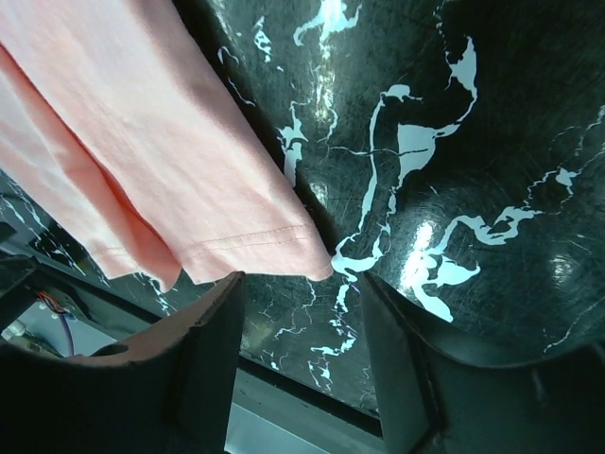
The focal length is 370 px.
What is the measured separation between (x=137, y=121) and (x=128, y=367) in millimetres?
150

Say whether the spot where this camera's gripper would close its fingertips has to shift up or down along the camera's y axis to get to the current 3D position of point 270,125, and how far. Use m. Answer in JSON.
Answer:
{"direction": "up", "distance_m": 0.061}

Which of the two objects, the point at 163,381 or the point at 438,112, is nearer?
the point at 163,381

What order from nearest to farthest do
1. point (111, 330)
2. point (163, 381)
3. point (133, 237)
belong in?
point (163, 381) → point (133, 237) → point (111, 330)

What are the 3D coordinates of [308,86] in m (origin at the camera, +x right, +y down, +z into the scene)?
(0.001, -0.050, 0.127)

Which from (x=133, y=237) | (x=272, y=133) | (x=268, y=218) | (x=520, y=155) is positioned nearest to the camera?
(x=520, y=155)

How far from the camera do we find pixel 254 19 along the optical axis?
119 mm

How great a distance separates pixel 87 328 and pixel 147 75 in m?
0.518

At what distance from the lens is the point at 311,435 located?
418 millimetres

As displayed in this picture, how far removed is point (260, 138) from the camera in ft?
0.501

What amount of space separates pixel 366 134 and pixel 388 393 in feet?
0.275

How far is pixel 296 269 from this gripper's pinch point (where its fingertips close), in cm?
3.5

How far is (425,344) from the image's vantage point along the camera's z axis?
0.076m

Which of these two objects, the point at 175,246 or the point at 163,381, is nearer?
the point at 163,381

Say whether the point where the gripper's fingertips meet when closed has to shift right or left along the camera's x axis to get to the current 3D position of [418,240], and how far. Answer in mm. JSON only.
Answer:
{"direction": "right", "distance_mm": 48}

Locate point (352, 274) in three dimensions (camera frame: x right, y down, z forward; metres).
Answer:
(0.023, 0.022, 0.189)

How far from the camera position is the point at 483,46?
9.7 centimetres

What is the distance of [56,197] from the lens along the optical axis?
0.879ft

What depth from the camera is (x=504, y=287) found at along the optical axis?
151mm

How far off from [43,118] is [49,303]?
39.7 cm

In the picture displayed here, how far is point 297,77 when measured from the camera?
0.416 feet

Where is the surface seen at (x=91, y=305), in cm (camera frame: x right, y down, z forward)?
(-26.2, 9.0, 44.7)

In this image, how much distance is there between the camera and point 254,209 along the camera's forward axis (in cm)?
18.0

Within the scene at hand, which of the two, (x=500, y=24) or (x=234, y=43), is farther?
(x=234, y=43)

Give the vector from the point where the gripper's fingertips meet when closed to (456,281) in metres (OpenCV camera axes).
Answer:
(0.067, 0.002, 0.011)

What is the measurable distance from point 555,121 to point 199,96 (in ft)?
0.384

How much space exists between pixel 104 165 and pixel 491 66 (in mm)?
189
